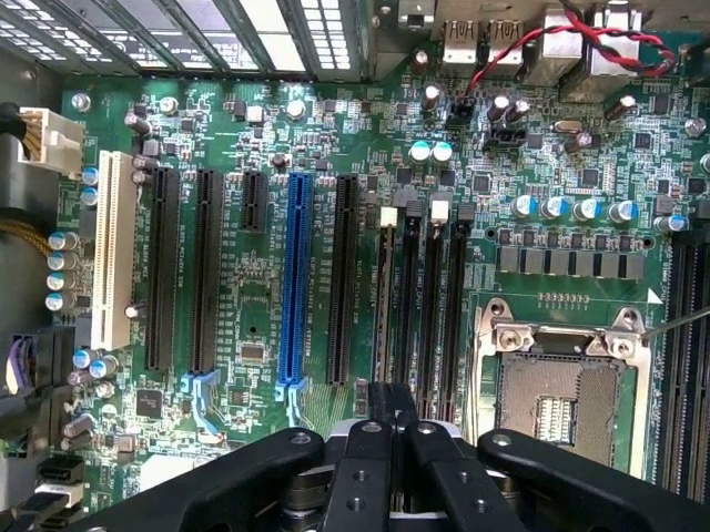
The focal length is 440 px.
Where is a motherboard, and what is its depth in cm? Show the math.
Pixel: (316, 241)
Endpoints: (50, 296), (672, 265)
Apparent size = √((672 − 50)² + (296 − 265)²) = 623 px
Real size ≈ 27.2 cm
Distance = focal length × real size ÷ apparent size = 440 × 27.2 ÷ 623 = 19.2 cm
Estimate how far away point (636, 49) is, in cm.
15.6
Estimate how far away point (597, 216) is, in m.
0.186
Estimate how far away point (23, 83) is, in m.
0.189
